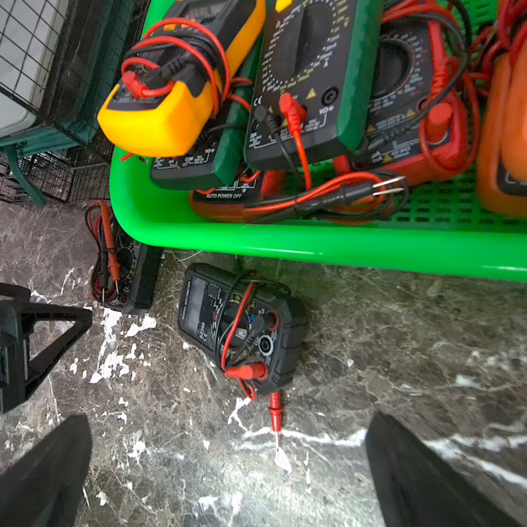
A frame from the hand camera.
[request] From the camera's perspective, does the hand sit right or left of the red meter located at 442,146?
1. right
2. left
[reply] 2
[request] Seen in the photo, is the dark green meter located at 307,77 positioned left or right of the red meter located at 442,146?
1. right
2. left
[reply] 2
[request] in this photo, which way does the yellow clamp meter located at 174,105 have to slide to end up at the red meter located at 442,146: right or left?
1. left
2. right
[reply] 2
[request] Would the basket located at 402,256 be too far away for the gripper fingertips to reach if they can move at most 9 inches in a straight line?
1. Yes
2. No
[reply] 2
